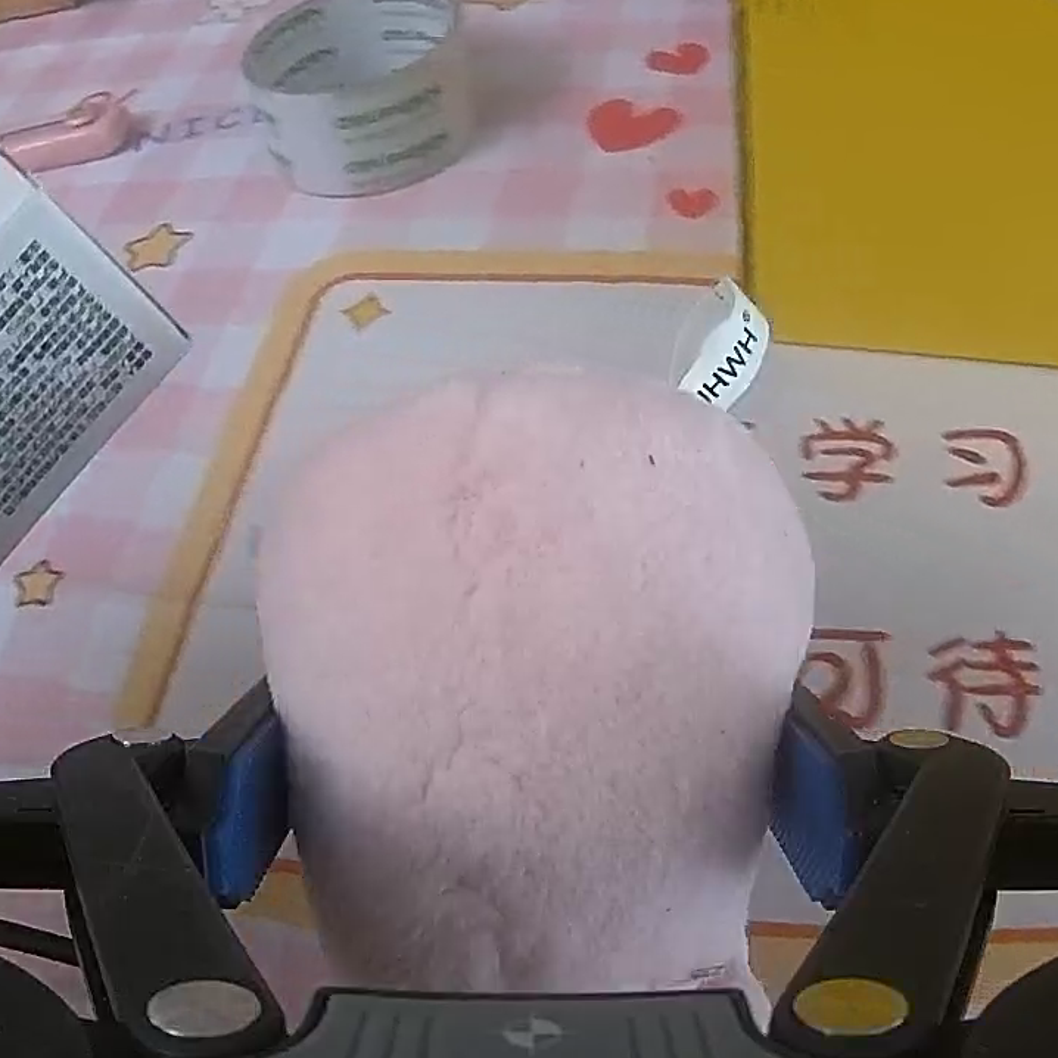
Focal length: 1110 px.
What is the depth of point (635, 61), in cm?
41.6
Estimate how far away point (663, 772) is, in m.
0.107
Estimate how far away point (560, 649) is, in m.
0.110
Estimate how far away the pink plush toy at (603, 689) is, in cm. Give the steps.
Real size ~ 5.7 cm
Opposite edges: (266, 662), (786, 704)
Apparent size = sqrt((786 - 266)**2 + (704 - 662)**2) = 522 px
Distance from the camera = focal length * real size / apparent size = 1110 * 5.7 / 522 = 12.1 cm
